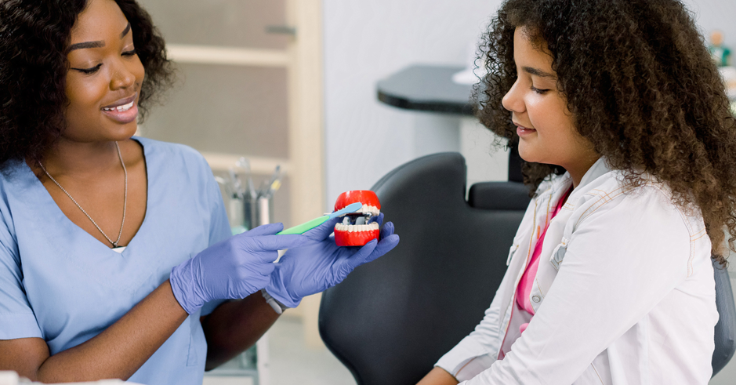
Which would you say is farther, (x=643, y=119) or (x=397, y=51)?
(x=397, y=51)

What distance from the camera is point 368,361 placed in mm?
1223

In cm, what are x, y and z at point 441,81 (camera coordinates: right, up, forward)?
(23, 35, 229)

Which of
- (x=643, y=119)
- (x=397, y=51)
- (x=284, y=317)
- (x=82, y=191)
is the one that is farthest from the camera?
(x=284, y=317)

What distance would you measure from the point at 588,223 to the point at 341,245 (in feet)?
1.30

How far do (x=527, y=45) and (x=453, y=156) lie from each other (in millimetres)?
333

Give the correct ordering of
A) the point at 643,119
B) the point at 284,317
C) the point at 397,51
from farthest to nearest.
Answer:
the point at 284,317, the point at 397,51, the point at 643,119

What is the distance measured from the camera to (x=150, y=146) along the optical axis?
1292 mm

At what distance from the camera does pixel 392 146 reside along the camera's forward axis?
8.50 feet

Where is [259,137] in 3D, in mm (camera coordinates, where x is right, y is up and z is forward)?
(-424, 215, 2799)

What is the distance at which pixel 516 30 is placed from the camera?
3.46ft

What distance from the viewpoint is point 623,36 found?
3.10 feet

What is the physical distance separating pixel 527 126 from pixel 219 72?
1921 mm

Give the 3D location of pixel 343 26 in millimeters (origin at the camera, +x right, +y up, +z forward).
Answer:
(-86, 585, 2528)

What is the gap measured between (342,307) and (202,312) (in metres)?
0.28

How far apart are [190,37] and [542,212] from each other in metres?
1.92

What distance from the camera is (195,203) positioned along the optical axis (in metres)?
1.26

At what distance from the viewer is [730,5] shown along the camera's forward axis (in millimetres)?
2203

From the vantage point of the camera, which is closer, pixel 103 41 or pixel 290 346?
pixel 103 41

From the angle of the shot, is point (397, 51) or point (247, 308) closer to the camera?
point (247, 308)

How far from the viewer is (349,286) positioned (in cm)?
122

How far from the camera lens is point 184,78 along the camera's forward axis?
2.75 m

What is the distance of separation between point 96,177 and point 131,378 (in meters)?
0.33
